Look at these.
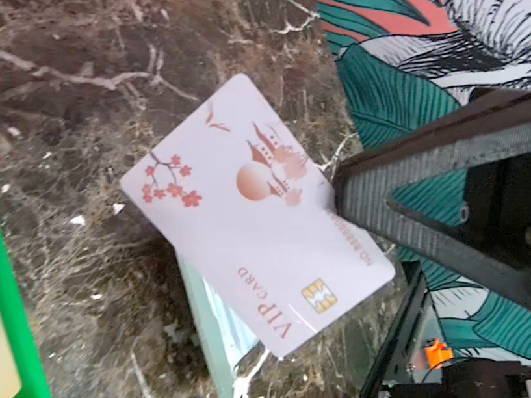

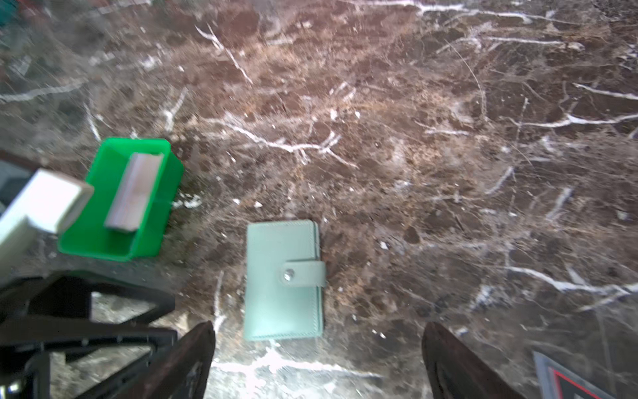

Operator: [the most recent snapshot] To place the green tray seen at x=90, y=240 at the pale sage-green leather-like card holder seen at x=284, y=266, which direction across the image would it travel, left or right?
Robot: Right
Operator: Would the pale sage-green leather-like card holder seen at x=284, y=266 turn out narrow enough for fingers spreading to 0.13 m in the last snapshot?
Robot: Yes
